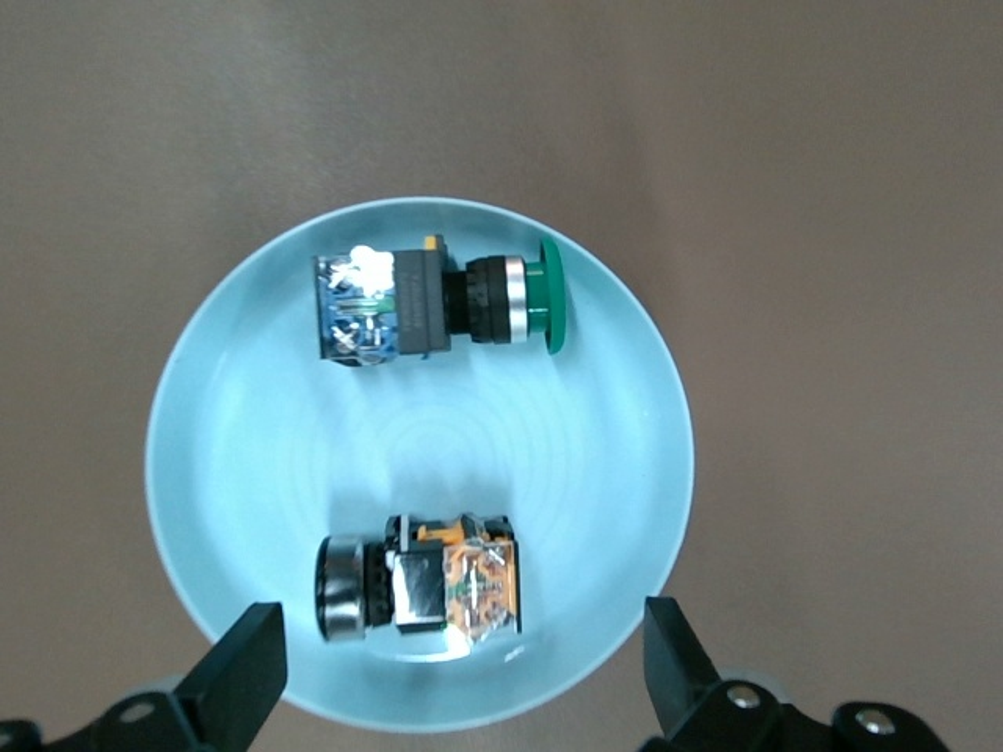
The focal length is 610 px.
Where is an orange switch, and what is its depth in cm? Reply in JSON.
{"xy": [433, 575], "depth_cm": 19.7}
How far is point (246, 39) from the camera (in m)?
0.207
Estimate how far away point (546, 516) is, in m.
0.227
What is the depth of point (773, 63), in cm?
22.2
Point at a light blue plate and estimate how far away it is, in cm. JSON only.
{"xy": [259, 470], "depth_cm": 21.6}
